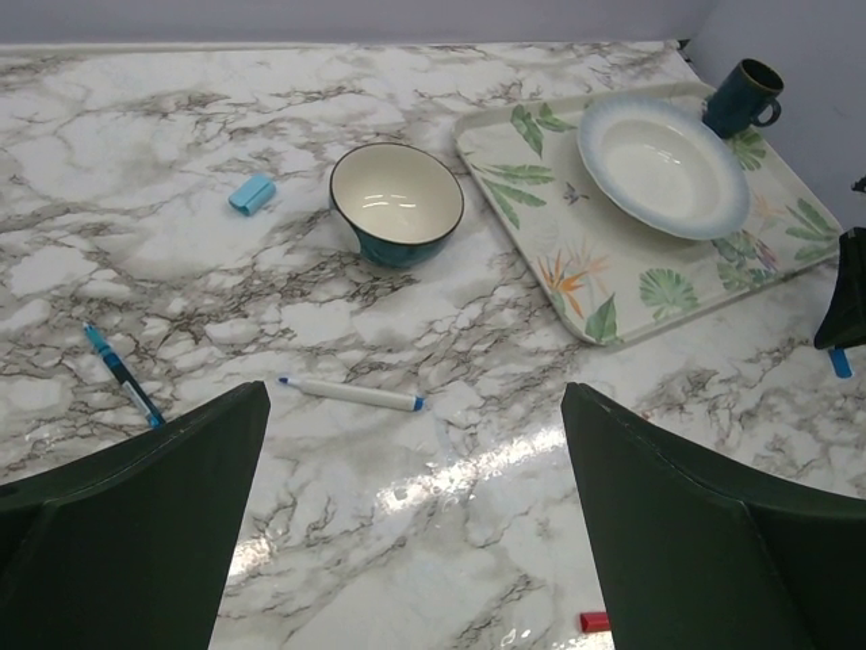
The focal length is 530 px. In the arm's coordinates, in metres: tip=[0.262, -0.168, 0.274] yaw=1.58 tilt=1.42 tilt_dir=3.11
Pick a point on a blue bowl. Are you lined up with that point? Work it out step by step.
Blue bowl: at (398, 197)
Where the gripper would land if it went straight down: (335, 547)
Offset right in the picture: about 0.025 m
Offset up in the picture: about 0.296 m
Picture right, in the arm's axes = (cos(yaw), sin(yaw)) = (cos(1.58), sin(1.58)) = (-0.009, 1.000)
Picture up, in the arm's axes = (-sin(yaw), cos(yaw)) = (-1.000, -0.009)
Move = offset right * picture right + offset up * picture up = 0.025 * (-0.009, 1.000) + 0.296 * (-1.000, -0.009) = (-0.296, 0.022) m
New position = tip + move = (0.262, -0.168) + (-0.296, 0.022) = (-0.034, -0.146) m
Distance to move = sqrt((-0.296)^2 + 0.022^2) = 0.297 m
Lined up (within 0.02 m)? 0.297 >= 0.02, so no
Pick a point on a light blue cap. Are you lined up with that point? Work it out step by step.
Light blue cap: at (257, 190)
Where the gripper would land if it went straight down: (335, 547)
Offset right in the picture: about -0.099 m
Offset up in the picture: about 0.290 m
Picture right, in the arm's axes = (cos(yaw), sin(yaw)) = (cos(1.58), sin(1.58)) = (-0.009, 1.000)
Picture up, in the arm's axes = (-sin(yaw), cos(yaw)) = (-1.000, -0.009)
Move = offset right * picture right + offset up * picture up = -0.099 * (-0.009, 1.000) + 0.290 * (-1.000, -0.009) = (-0.289, -0.102) m
New position = tip + move = (0.262, -0.168) + (-0.289, -0.102) = (-0.027, -0.270) m
Distance to move = sqrt((-0.289)^2 + (-0.102)^2) = 0.306 m
Lined up (within 0.02 m)? 0.306 >= 0.02, so no
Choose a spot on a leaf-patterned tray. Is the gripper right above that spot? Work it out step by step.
Leaf-patterned tray: at (617, 278)
Where the gripper would land if it went straight down: (335, 547)
Offset right in the picture: about 0.257 m
Offset up in the picture: about 0.264 m
Picture right, in the arm's axes = (cos(yaw), sin(yaw)) = (cos(1.58), sin(1.58)) = (-0.009, 1.000)
Picture up, in the arm's axes = (-sin(yaw), cos(yaw)) = (-1.000, -0.009)
Move = offset right * picture right + offset up * picture up = 0.257 * (-0.009, 1.000) + 0.264 * (-1.000, -0.009) = (-0.266, 0.255) m
New position = tip + move = (0.262, -0.168) + (-0.266, 0.255) = (-0.004, 0.087) m
Distance to move = sqrt((-0.266)^2 + 0.255^2) = 0.368 m
Lined up (within 0.02 m)? 0.368 >= 0.02, so no
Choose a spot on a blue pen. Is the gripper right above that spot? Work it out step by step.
Blue pen: at (110, 358)
Where the gripper would land if it went straight down: (335, 547)
Offset right in the picture: about -0.173 m
Offset up in the picture: about 0.118 m
Picture right, in the arm's axes = (cos(yaw), sin(yaw)) = (cos(1.58), sin(1.58)) = (-0.009, 1.000)
Picture up, in the arm's axes = (-sin(yaw), cos(yaw)) = (-1.000, -0.009)
Move = offset right * picture right + offset up * picture up = -0.173 * (-0.009, 1.000) + 0.118 * (-1.000, -0.009) = (-0.116, -0.174) m
New position = tip + move = (0.262, -0.168) + (-0.116, -0.174) = (0.146, -0.342) m
Distance to move = sqrt((-0.116)^2 + (-0.174)^2) = 0.209 m
Lined up (within 0.02 m)? 0.209 >= 0.02, so no
